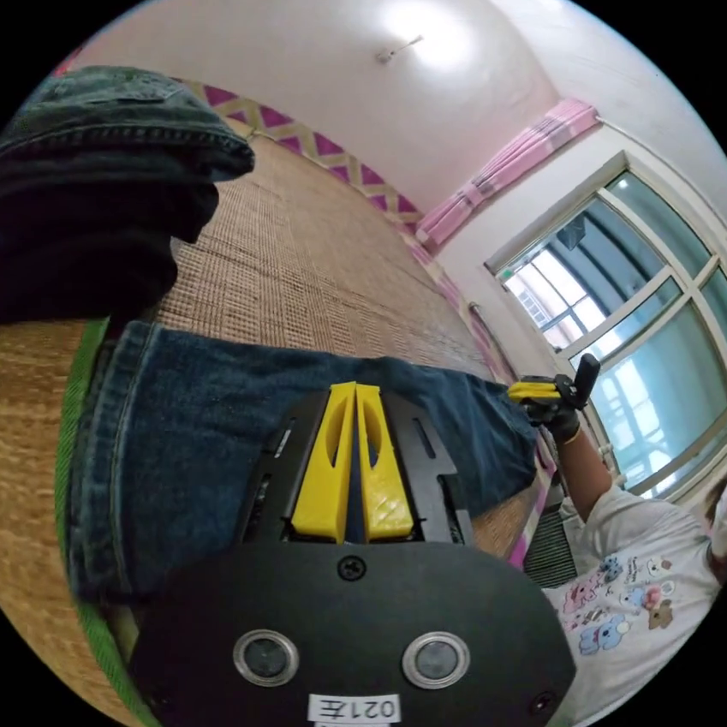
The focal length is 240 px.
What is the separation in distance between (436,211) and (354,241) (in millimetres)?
1881

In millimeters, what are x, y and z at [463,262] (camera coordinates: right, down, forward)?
(979, -1002, 2163)

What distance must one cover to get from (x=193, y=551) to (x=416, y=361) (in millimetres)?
544

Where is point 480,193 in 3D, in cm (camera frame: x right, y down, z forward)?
(114.8, -169.9, 190.0)

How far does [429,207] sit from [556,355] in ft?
6.509

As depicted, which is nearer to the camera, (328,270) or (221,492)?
(221,492)

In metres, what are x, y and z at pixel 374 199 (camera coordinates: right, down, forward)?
(0.114, -1.648, 2.124)

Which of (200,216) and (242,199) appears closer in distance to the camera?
(200,216)

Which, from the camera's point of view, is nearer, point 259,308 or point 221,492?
point 221,492

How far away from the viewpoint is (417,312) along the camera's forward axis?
80.0 cm

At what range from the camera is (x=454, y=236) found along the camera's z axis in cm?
225.1

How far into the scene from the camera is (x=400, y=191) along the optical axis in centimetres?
211.5

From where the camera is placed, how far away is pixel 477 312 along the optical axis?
1943 millimetres

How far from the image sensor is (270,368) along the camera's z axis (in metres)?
0.257

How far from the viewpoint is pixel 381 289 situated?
0.696 meters

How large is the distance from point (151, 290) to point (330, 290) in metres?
0.349

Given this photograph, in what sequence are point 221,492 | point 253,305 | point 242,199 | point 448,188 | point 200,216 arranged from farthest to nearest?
point 448,188
point 242,199
point 253,305
point 200,216
point 221,492

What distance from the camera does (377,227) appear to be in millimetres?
1251

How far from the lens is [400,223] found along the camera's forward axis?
234.4 centimetres

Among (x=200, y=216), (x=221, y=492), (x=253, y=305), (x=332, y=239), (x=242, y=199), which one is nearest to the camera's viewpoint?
(x=221, y=492)

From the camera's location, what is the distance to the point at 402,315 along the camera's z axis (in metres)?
0.690

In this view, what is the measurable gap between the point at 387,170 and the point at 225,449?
260.8cm

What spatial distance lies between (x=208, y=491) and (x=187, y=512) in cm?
2.4
